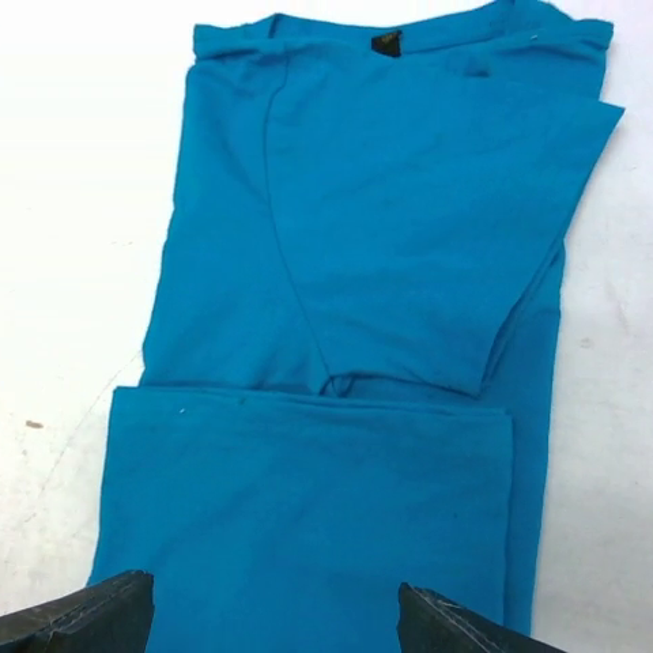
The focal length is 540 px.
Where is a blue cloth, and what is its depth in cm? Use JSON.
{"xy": [374, 204], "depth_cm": 27.7}
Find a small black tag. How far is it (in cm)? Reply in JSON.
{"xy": [387, 44], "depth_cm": 29.2}
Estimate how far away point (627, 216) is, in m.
0.243
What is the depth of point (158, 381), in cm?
28.6
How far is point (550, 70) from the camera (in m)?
0.263
